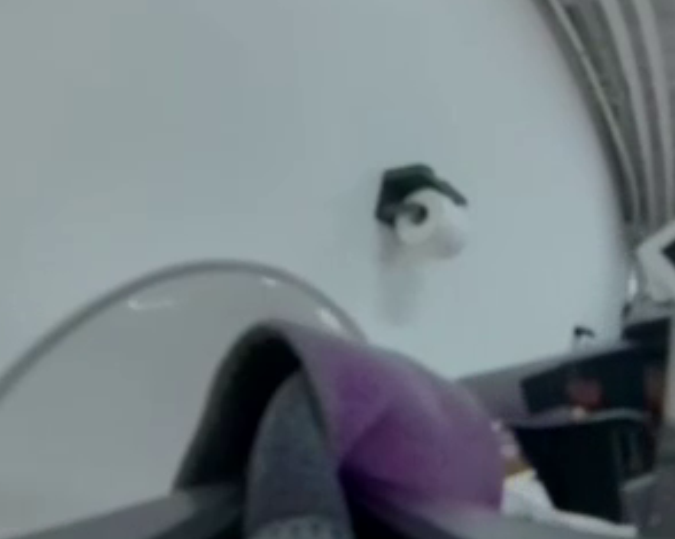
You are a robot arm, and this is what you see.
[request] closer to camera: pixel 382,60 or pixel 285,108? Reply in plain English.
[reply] Between pixel 285,108 and pixel 382,60, the nearer to the camera turns out to be pixel 285,108.
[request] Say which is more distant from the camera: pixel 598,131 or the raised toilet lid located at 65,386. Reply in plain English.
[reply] For pixel 598,131 versus the raised toilet lid located at 65,386, the deeper object is pixel 598,131.
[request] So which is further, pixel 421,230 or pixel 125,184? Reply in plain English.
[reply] Comparing how far pixel 421,230 and pixel 125,184 are from the camera, the farther is pixel 421,230.
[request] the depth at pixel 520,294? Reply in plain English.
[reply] The distance between the lens and pixel 520,294 is 1143 millimeters.
